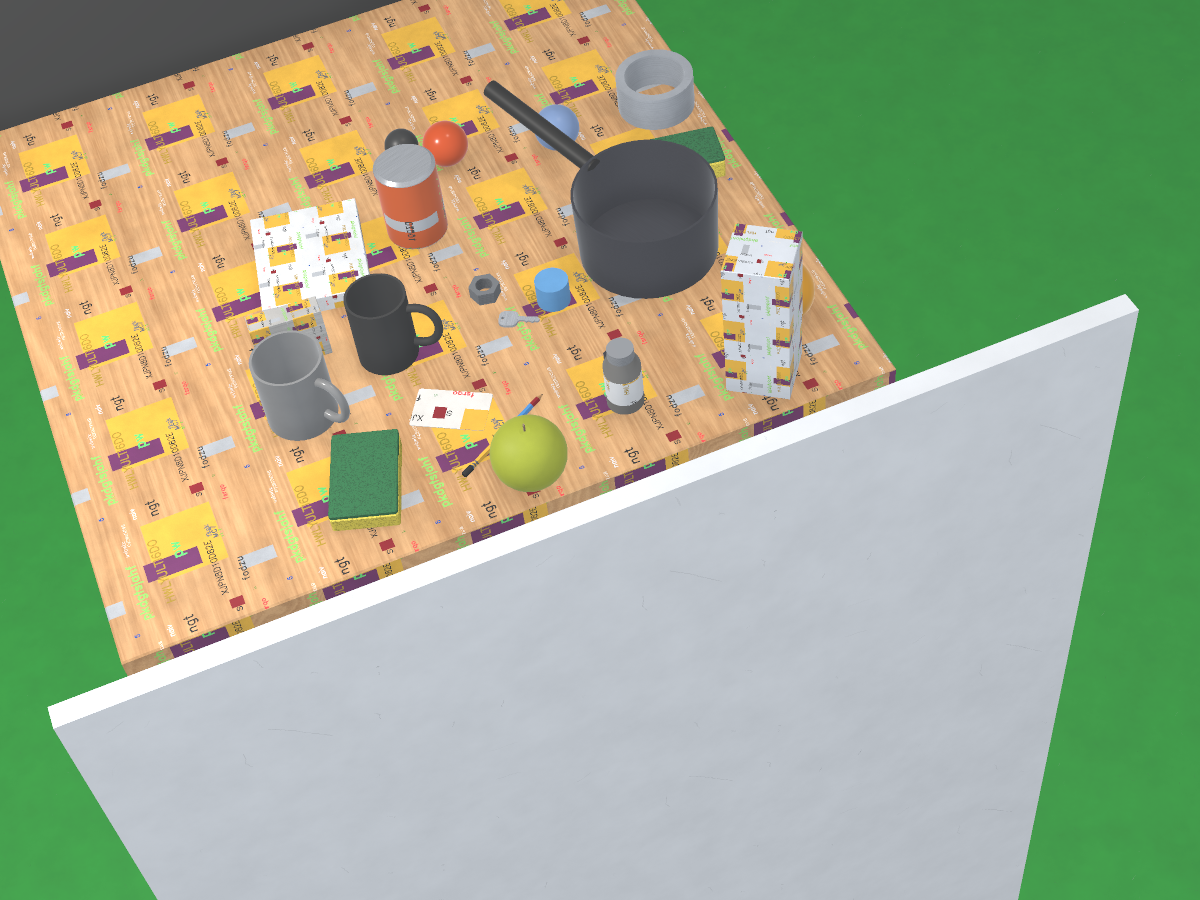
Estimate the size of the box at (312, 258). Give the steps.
Physical size: about 12.9 cm
Endpoints: (257, 269), (364, 249)
Size in pixels = sqrt((364 - 257)^2 + (269 - 249)^2) = 109 px
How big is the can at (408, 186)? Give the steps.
Physical size: about 12.5 cm
Endpoints: (399, 145), (423, 247)
Size in pixels = sqrt((423 - 399)^2 + (247 - 145)^2) = 105 px
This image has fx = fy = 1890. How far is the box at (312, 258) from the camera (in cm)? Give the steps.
Distance from the camera = focal length * physical size / size in pixels = 1890 * 12.9 / 109 = 223.7 cm
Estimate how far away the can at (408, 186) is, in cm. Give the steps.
Distance from the camera = focal length * physical size / size in pixels = 1890 * 12.5 / 105 = 225.0 cm
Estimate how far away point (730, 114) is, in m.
3.621
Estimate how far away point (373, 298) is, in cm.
215.1
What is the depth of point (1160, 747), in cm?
270.9
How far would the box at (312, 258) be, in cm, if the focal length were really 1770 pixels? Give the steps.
Distance from the camera = focal length * physical size / size in pixels = 1770 * 12.9 / 109 = 209.5 cm
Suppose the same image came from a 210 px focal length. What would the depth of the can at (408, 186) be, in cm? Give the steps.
Distance from the camera = focal length * physical size / size in pixels = 210 * 12.5 / 105 = 25.0 cm
